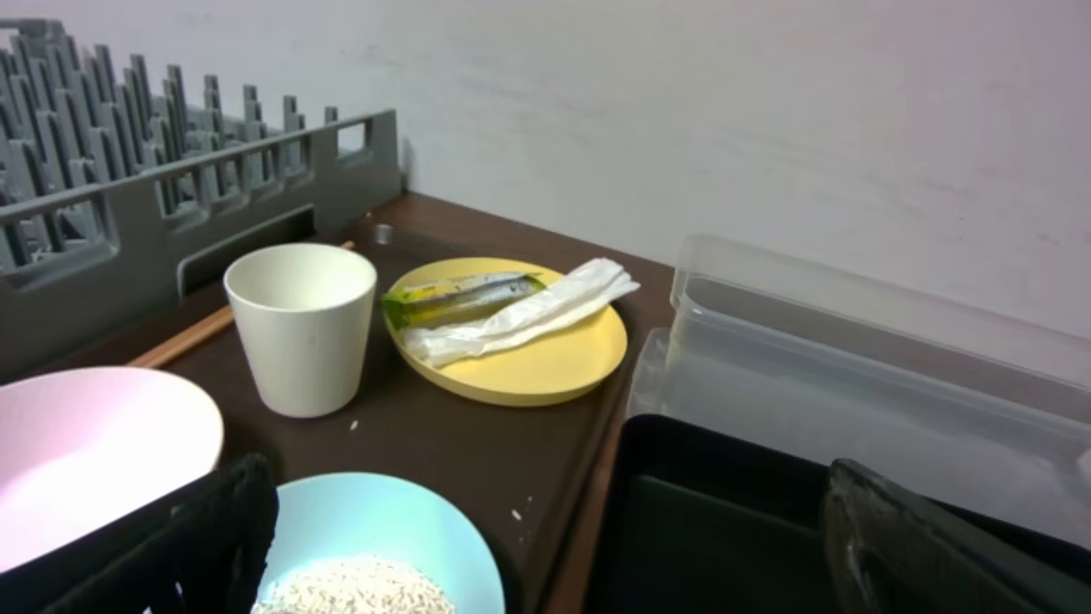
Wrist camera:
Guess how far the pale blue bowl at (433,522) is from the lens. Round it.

25 cm.

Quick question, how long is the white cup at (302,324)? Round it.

10 cm.

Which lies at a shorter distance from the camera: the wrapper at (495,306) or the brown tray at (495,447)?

The brown tray.

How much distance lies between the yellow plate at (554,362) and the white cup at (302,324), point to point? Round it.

19 cm.

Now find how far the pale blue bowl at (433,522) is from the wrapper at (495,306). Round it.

21 cm.

